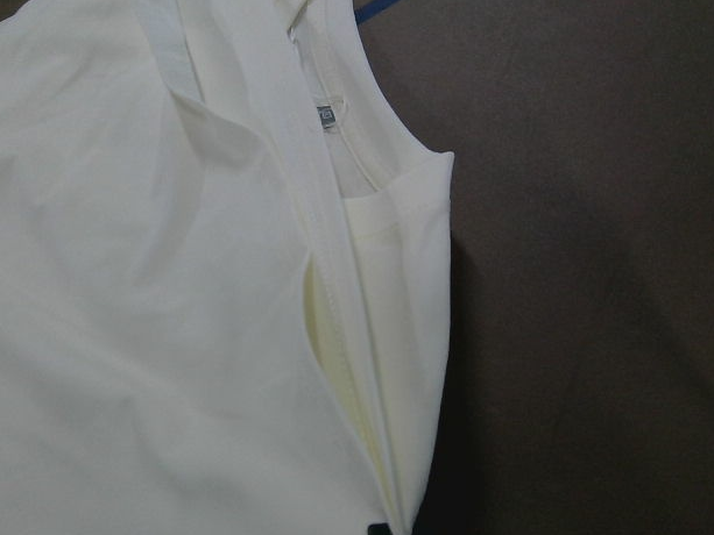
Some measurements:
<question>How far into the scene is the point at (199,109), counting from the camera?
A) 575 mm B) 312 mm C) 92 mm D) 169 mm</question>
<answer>B</answer>
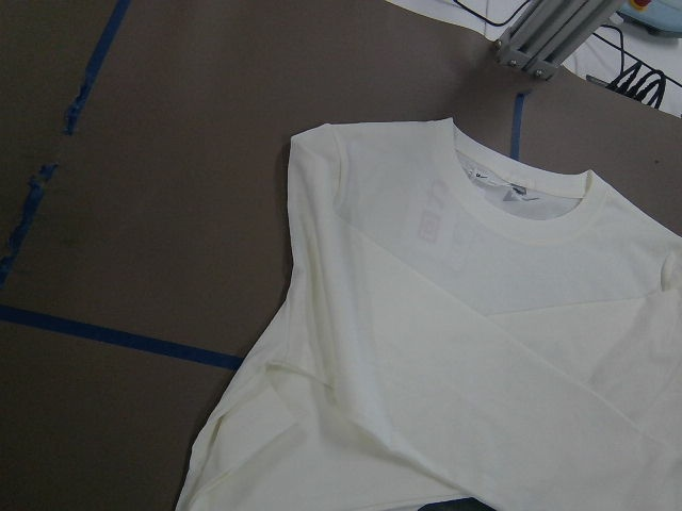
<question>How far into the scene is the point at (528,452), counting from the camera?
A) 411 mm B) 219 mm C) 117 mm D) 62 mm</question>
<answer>A</answer>
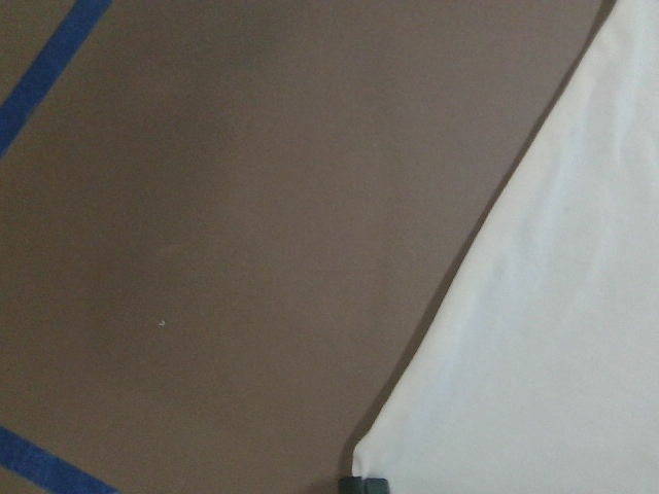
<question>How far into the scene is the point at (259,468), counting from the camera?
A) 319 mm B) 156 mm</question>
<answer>B</answer>
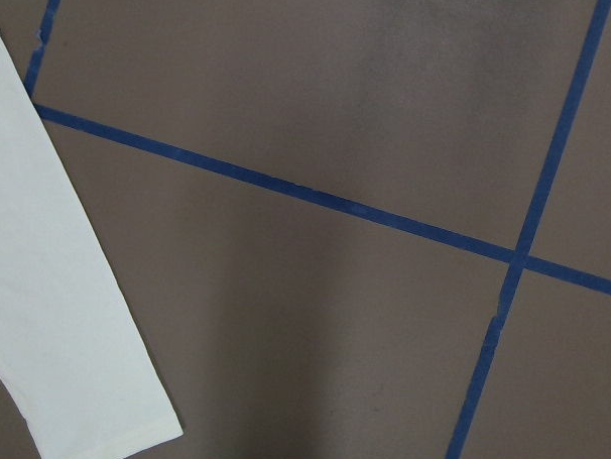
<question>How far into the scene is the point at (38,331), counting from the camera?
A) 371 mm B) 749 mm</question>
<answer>A</answer>
